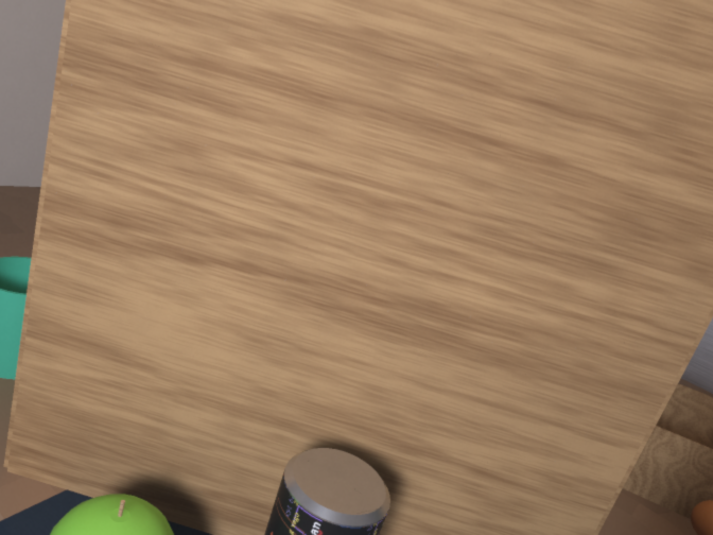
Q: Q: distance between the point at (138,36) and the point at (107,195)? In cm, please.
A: 9.9 cm
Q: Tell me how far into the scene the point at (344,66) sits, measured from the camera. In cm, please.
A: 35.1 cm
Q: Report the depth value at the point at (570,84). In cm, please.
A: 35.0 cm
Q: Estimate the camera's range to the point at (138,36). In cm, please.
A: 34.9 cm
